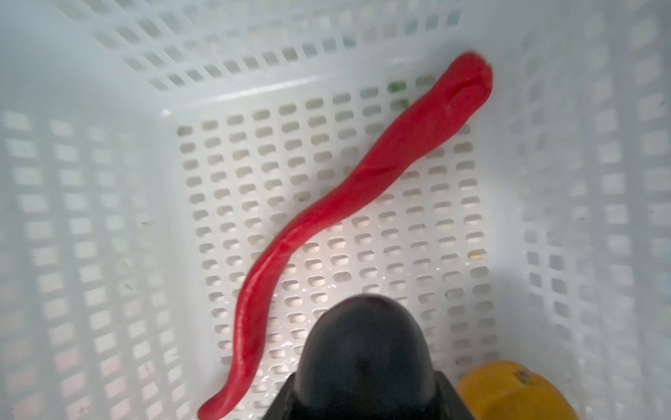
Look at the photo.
Depth-wise, which is further back, the point at (169, 338) or the point at (82, 372)? Use a full sentence. -> In this photo, of the point at (169, 338) and the point at (82, 372), the more distant one is the point at (169, 338).
Which of these is closer to the viewer: the point at (436, 95) or the point at (446, 261)? Use a full sentence. -> When the point at (436, 95) and the point at (446, 261) are compared by distance to the camera, the closer is the point at (436, 95).
What's the depth of the point at (182, 34) in this frame? Use a full sentence. -> From the look of it, the point at (182, 34) is 13.7 cm from the camera.
Along the viewing direction, how far away is the point at (630, 126)? Use a full sentence. -> Measured from the camera, the point at (630, 126) is 8.7 cm away.
